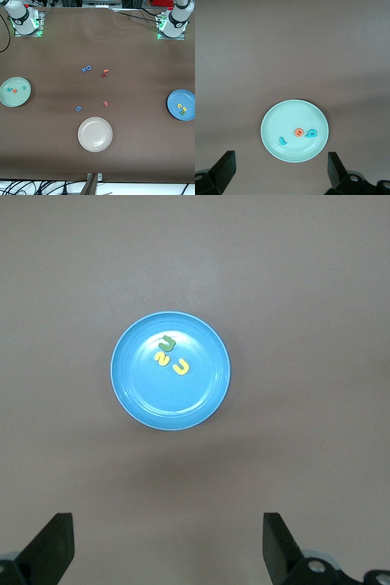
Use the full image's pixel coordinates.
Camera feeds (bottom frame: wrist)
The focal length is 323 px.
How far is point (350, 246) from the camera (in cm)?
52.9
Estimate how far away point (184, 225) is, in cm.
51.8
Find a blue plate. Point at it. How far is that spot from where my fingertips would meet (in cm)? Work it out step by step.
Where the fingertips would meet: pixel (169, 520), depth ≈ 16.4 cm
Blue plate: pixel (170, 403), depth ≈ 55.9 cm
Ahead = object depth - fingertip depth = 55.9 - 16.4 = 39.5 cm
Right of the fingertips ≈ -2.2 cm
Down from the fingertips ≈ -5.4 cm
Straight-line distance = sqrt(ahead^2 + right^2 + down^2) = sqrt(39.5^2 + (-2.2)^2 + (-5.4)^2) = 39.9 cm
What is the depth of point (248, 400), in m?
0.569
